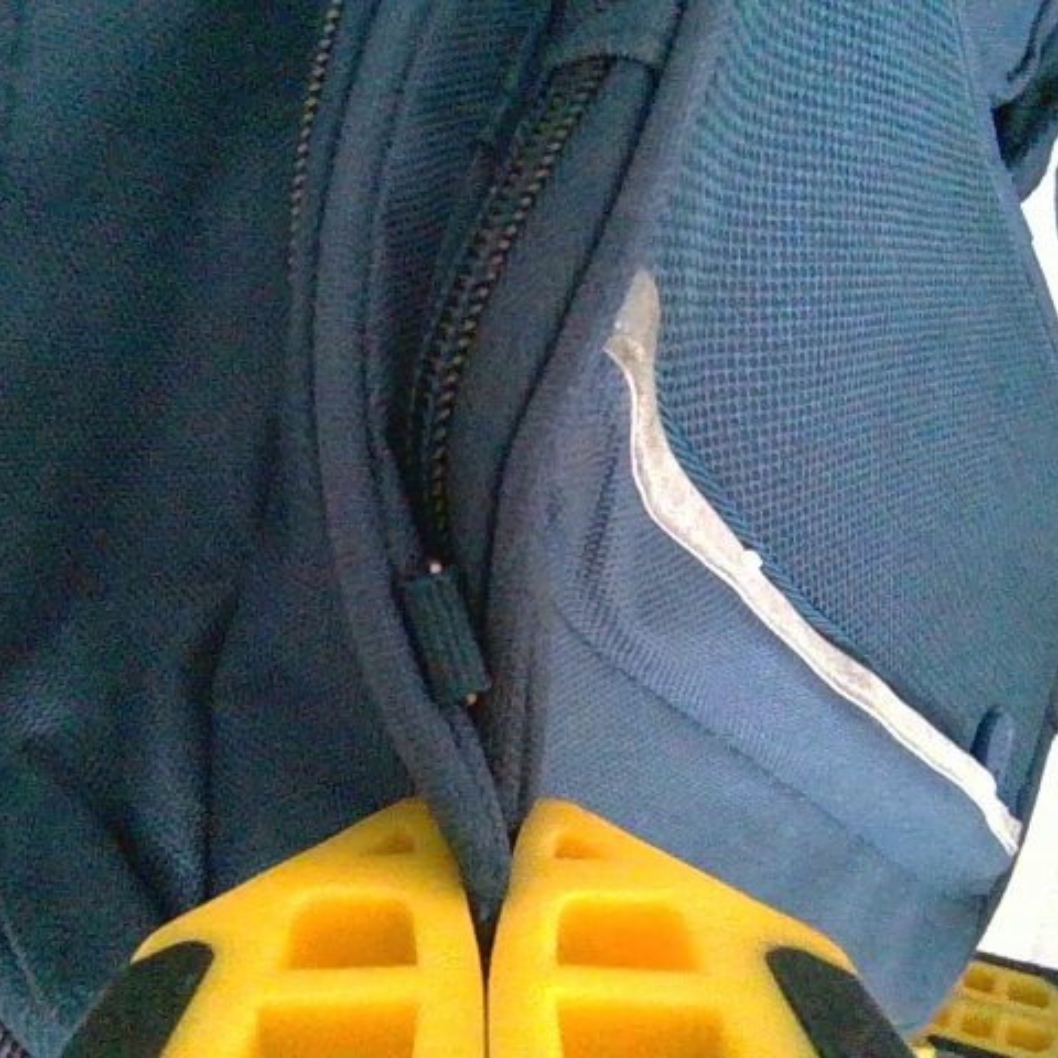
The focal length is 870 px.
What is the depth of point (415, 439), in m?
0.083
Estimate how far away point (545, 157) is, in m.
0.080
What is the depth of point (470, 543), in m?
0.083
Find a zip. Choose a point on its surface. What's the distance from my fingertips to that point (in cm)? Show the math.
Where the fingertips would meet: at (486, 852), depth ≈ 9.4 cm
Zip: at (565, 100), depth ≈ 8.1 cm
Forward = object depth − fingertip depth = 8.1 − 9.4 = -1.3 cm
Right of the fingertips ≈ 0.7 cm
Down from the fingertips ≈ -7.5 cm
Distance = √(forward² + right² + down²) = √((-1.3)² + 0.7² + (-7.5)²) = 7.6 cm
